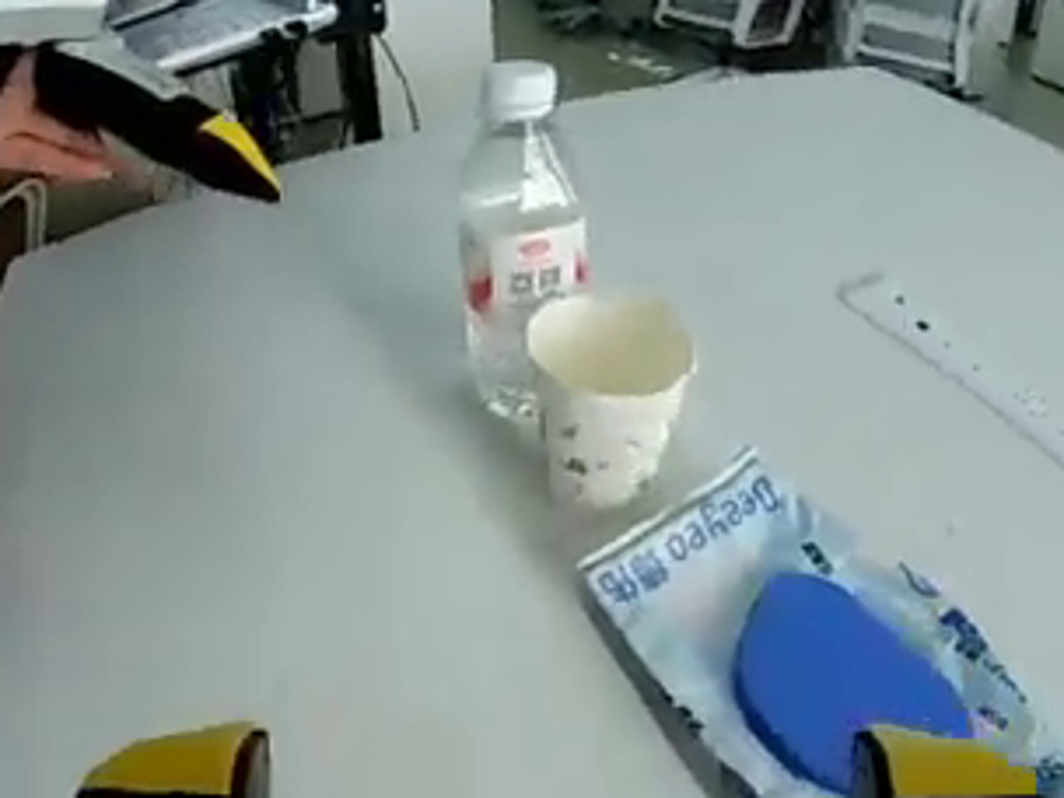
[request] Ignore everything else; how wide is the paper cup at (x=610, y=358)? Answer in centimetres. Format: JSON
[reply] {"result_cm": 5.6}
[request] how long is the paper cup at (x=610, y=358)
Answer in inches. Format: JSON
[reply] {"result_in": 3.6}
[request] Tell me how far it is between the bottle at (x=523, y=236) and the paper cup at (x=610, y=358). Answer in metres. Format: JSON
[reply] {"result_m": 0.067}
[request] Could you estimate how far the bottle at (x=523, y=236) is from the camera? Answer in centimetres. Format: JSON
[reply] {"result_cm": 31.2}
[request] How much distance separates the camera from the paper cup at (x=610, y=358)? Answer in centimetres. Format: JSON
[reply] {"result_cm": 32.9}
